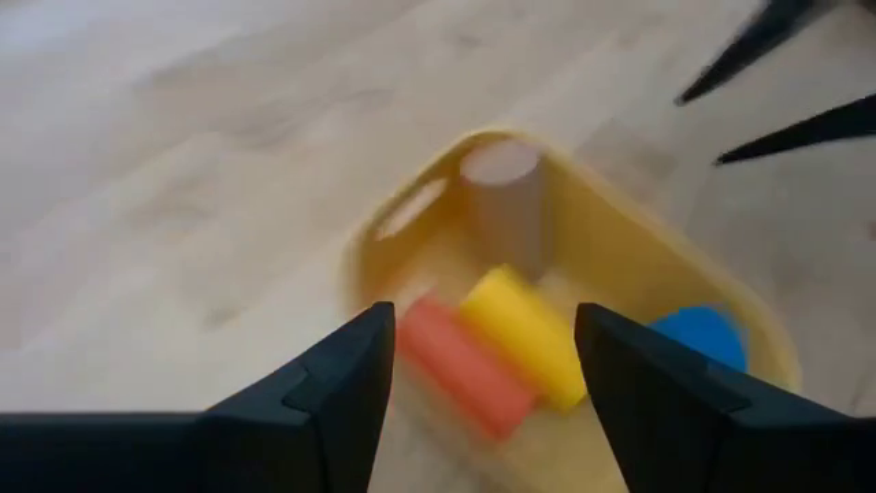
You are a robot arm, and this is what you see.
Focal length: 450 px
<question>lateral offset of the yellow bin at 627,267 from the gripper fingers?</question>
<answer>0.071 meters to the right</answer>
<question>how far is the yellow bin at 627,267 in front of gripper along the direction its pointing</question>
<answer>0.082 meters</answer>
